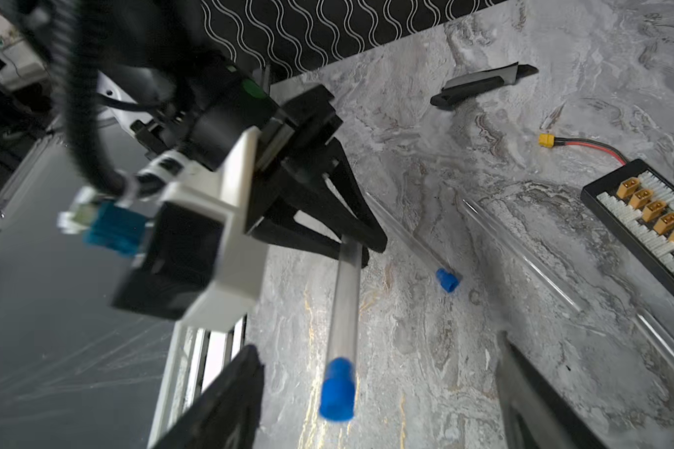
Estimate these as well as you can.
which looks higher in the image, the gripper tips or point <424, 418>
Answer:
The gripper tips.
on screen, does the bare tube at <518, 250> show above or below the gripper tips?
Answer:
Above.
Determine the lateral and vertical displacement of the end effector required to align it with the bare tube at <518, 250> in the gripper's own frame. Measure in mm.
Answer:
Right 130 mm, down 117 mm.
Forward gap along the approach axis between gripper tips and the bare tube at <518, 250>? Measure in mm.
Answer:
Approx. 200 mm.
